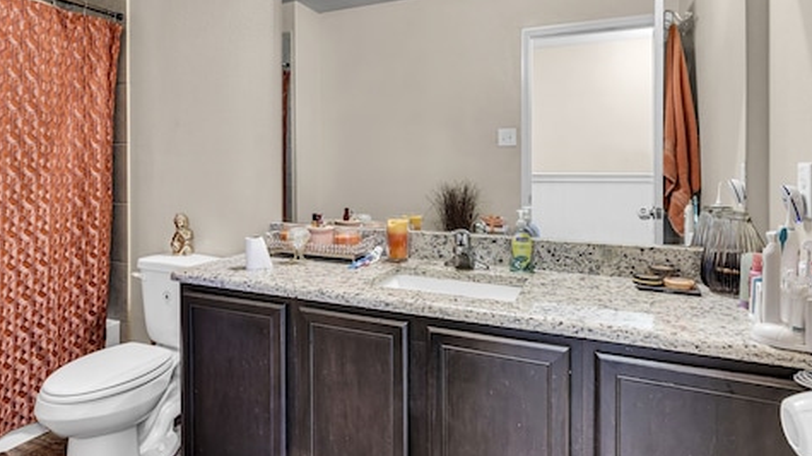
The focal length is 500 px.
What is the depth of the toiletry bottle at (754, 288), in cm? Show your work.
Endpoints: (756, 252), (751, 315)
True span ≈ 15.2 cm
Span in the image = √((756 - 751)² + (315 - 252)²) = 63 px
Distance = focal length · true span / span in the image = 500 · 15.2 / 63 = 120.6 cm
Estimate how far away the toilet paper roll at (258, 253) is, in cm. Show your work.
Endpoints: (258, 235), (258, 270)
True span ≈ 12.5 cm
Span in the image = 270 - 235 = 35 px
Distance = focal length · true span / span in the image = 500 · 12.5 / 35 = 178.6 cm
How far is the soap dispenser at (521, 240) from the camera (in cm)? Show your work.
Endpoints: (524, 207), (521, 271)
True span ≈ 22.1 cm
Span in the image = √((524 - 521)² + (271 - 207)²) = 64 px
Distance = focal length · true span / span in the image = 500 · 22.1 / 64 = 172.7 cm
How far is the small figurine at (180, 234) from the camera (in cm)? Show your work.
Endpoints: (182, 213), (182, 256)
True span ≈ 21.1 cm
Span in the image = 256 - 213 = 43 px
Distance = focal length · true span / span in the image = 500 · 21.1 / 43 = 245.3 cm
